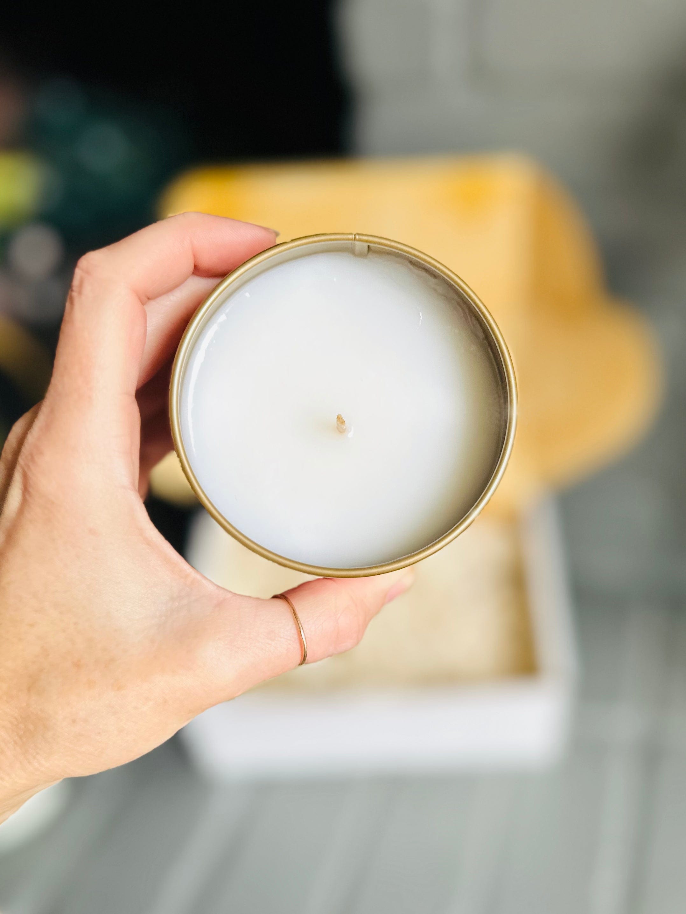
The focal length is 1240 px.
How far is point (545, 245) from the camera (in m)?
0.50
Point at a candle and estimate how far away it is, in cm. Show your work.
Pixel: (341, 403)
Edges: (179, 354), (506, 455)
Size in the image = sqrt((506 - 179)^2 + (455 - 354)^2) = 342 px
True size ≈ 7.6 cm
Distance from the camera = focal length * true size / size in the image = 1240 * 7.6 / 342 = 27.6 cm
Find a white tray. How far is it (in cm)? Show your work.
Pixel: (407, 712)
Edges: (190, 750), (574, 657)
Size in the image = sqrt((574 - 190)^2 + (750 - 657)^2) = 395 px
True size ≈ 16.0 cm
Distance from the camera = focal length * true size / size in the image = 1240 * 16.0 / 395 = 50.2 cm
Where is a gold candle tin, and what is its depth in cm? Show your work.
Pixel: (359, 250)
Edges: (210, 293), (501, 477)
Size in the image = sqrt((501 - 210)^2 + (477 - 293)^2) = 344 px
True size ≈ 7.5 cm
Distance from the camera = focal length * true size / size in the image = 1240 * 7.5 / 344 = 27.0 cm
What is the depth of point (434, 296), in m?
0.28
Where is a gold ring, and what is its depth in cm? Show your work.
Pixel: (297, 623)
Edges: (283, 593), (306, 658)
Size in the image = sqrt((306 - 283)^2 + (658 - 593)^2) = 69 px
True size ≈ 1.6 cm
Distance from the camera = focal length * true size / size in the image = 1240 * 1.6 / 69 = 28.8 cm
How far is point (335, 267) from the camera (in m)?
0.28
